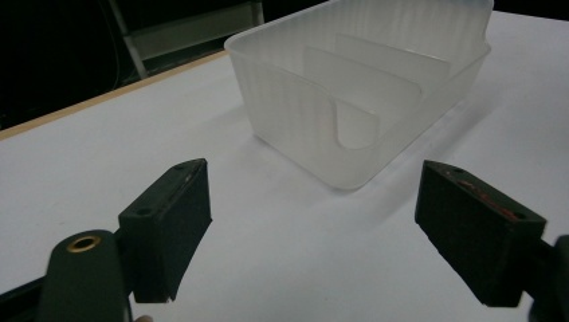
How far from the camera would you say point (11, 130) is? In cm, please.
35.5cm
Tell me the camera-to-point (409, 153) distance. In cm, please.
25.8cm
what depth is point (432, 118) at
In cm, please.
26.6cm
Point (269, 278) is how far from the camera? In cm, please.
18.5cm
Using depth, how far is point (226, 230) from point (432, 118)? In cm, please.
20.7cm
